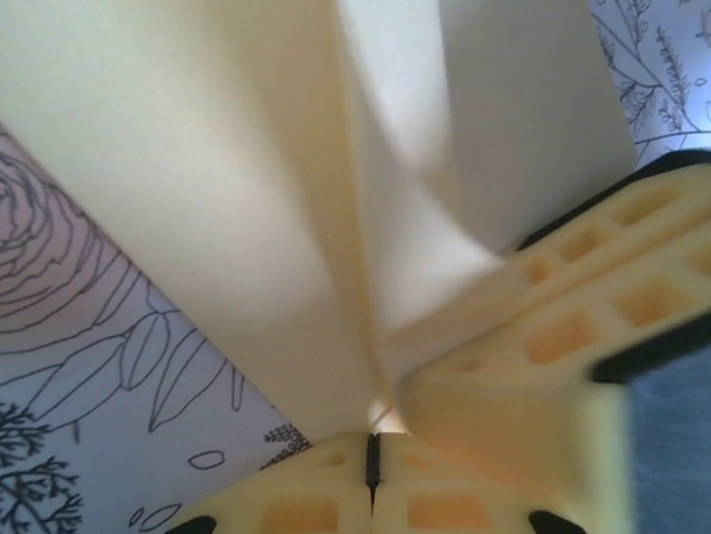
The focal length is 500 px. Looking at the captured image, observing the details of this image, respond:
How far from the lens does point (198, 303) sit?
0.239ft

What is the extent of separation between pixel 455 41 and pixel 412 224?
1.34 inches

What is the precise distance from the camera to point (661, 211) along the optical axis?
0.259 ft

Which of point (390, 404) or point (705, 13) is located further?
point (705, 13)

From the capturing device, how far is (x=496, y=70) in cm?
9.7

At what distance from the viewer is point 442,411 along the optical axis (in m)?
0.078

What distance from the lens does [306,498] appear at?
0.070m

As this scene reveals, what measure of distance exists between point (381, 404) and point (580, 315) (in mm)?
41

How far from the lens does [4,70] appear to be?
0.186 feet

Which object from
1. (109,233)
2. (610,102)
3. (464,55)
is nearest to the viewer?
(109,233)

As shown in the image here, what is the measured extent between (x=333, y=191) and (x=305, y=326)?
0.074 ft

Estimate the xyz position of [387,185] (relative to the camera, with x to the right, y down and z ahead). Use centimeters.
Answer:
(0.5, -1.4, 8.4)

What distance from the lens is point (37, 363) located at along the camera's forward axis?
63 millimetres

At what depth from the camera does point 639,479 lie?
5.8 centimetres

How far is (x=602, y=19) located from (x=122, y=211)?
11.0 centimetres

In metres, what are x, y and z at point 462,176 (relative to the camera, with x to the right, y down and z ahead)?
(0.020, -0.017, 0.096)

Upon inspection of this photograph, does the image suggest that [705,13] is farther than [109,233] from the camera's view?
Yes

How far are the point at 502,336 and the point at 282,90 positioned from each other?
1.98 inches

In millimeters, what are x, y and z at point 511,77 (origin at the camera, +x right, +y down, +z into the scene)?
(31, -38, 100)

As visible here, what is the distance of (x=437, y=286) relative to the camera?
91mm

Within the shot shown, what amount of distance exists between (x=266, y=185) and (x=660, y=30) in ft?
0.378

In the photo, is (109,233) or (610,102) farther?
(610,102)

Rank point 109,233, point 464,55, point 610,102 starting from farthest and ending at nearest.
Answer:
point 610,102 > point 464,55 > point 109,233
